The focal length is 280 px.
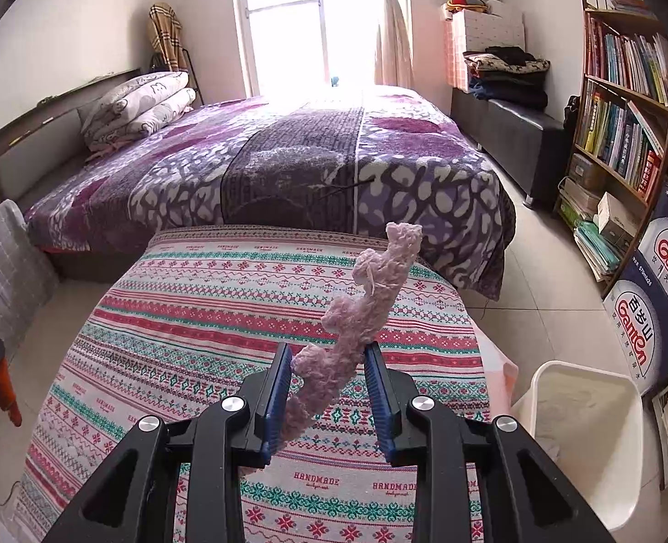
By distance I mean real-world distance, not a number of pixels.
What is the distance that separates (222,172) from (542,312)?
86.4 cm

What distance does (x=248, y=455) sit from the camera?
0.195 feet

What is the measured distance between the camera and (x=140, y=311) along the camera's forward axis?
0.35 metres

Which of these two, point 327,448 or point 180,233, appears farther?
point 180,233

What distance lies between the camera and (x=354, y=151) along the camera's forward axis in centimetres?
51.3

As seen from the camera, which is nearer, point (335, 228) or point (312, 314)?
point (312, 314)

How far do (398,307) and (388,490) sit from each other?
21.4cm

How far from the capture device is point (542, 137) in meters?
0.77

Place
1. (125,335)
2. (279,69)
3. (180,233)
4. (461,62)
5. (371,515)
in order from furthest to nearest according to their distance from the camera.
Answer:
(279,69), (461,62), (180,233), (125,335), (371,515)

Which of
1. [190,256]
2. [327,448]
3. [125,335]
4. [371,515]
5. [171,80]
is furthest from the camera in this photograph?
[171,80]

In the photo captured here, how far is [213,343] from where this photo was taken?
0.31 metres

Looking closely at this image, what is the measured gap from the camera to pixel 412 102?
3.092 feet

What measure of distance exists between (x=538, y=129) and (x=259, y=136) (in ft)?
3.35

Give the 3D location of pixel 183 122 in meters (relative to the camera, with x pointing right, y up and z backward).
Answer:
(-0.838, 0.846, -1.263)

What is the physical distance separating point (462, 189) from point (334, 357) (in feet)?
1.43

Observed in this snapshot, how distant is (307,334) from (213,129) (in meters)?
0.92

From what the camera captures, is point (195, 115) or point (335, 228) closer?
point (335, 228)

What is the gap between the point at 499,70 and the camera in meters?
1.10

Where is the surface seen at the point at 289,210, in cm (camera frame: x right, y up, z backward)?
(-8.0, 11.0, -49.8)

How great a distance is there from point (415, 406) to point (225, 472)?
0.06 meters

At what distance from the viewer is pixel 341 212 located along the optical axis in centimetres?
48.8

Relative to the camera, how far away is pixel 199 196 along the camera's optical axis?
0.52 meters

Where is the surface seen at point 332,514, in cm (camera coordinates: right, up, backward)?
(0.0, -20.8, -17.5)
